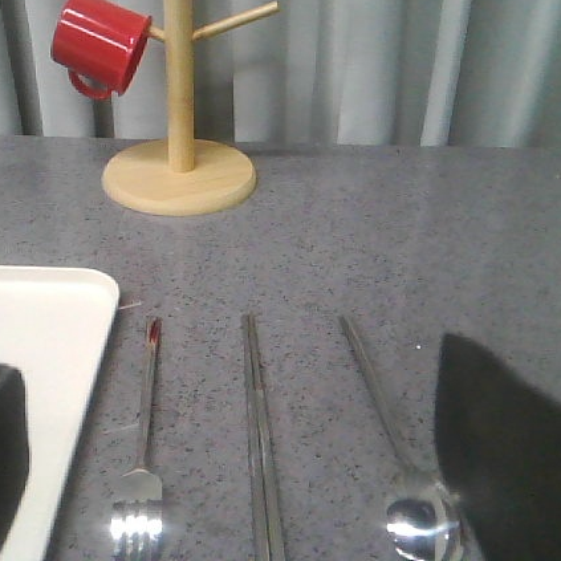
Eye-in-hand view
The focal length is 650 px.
Q: Would the left-right distance between the fork at (137, 511) and the spoon at (422, 520) start shrinking if the fork at (137, 511) rolled toward the left of the picture?
a. no
b. yes
A: a
Q: Of the spoon at (422, 520) and the fork at (137, 511), how many sit further left in the photo than the fork at (137, 511): none or one?
a. one
b. none
A: b
